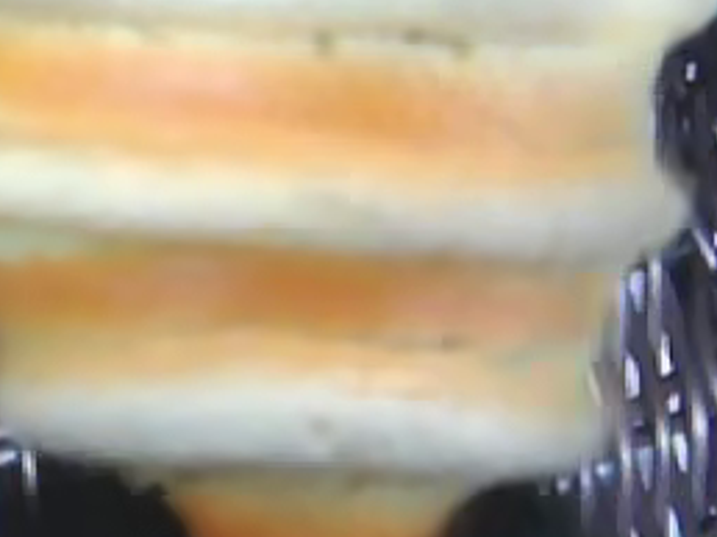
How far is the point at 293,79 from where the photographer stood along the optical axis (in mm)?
82

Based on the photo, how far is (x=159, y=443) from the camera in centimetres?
8.6

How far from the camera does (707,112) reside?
0.226m

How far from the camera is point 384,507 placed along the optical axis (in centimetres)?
8.8

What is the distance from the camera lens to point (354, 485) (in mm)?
87

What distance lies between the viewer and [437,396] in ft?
0.281

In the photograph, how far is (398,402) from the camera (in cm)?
8.5

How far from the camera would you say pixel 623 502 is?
229 millimetres
